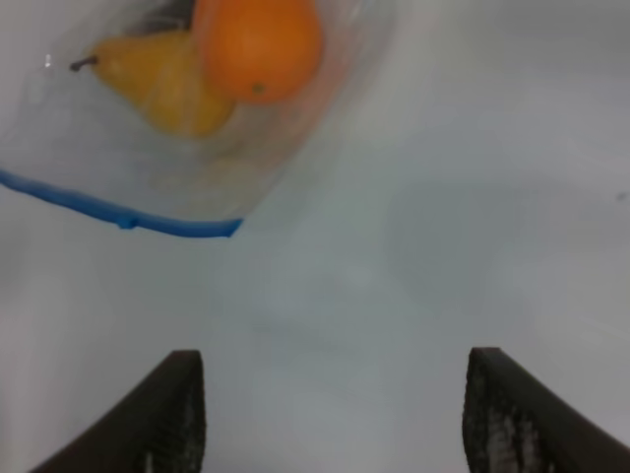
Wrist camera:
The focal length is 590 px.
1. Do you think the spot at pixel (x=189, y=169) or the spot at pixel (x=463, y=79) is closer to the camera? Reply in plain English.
Of the spot at pixel (x=463, y=79) and the spot at pixel (x=189, y=169), the one nearer the lens is the spot at pixel (x=463, y=79).
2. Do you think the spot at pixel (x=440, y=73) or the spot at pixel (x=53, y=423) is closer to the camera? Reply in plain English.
Of the spot at pixel (x=53, y=423) and the spot at pixel (x=440, y=73), the one nearer the lens is the spot at pixel (x=440, y=73).
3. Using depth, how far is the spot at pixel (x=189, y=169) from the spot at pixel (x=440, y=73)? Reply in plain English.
Straight-line distance, the spot at pixel (x=189, y=169) to the spot at pixel (x=440, y=73): 7.2 inches.
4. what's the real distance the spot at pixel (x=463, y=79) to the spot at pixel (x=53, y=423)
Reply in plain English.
In the real scene, the spot at pixel (x=463, y=79) and the spot at pixel (x=53, y=423) are separated by 14.8 inches, point to point.
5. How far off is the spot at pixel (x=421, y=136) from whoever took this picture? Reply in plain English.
The spot at pixel (x=421, y=136) appears at a camera distance of 11.9 inches.
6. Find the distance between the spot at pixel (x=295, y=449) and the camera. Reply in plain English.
The camera is separated from the spot at pixel (x=295, y=449) by 12.3 inches.
